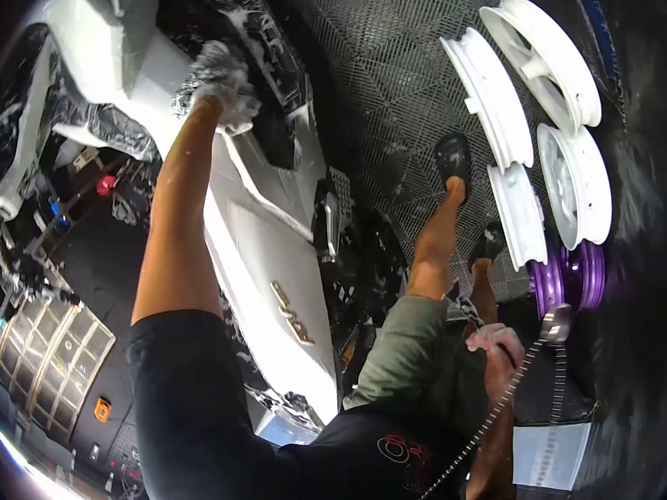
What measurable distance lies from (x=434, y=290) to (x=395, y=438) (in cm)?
33.3

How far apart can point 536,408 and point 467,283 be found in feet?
2.421

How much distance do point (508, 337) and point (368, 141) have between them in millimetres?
806

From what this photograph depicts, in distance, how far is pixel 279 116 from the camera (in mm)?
560

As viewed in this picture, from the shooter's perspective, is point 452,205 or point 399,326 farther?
point 452,205

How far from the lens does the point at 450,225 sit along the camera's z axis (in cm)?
70.1

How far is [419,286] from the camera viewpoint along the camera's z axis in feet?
1.671

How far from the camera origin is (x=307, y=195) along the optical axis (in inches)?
20.60

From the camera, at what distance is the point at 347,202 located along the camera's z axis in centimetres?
73.8

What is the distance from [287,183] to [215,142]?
0.561 feet

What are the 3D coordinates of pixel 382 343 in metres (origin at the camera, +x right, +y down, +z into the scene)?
(0.097, 0.187, 0.484)

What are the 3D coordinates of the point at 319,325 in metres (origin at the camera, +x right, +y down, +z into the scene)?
(-0.029, 0.148, 0.486)

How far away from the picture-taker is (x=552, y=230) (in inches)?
30.43

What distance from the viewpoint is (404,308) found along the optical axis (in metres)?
0.496

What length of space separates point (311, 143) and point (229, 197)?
0.839 feet

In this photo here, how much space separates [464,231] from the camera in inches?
39.98

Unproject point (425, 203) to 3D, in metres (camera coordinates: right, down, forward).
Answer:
(0.383, -0.196, 1.011)

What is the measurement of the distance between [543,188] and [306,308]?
95.3cm

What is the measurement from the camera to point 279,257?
0.468m
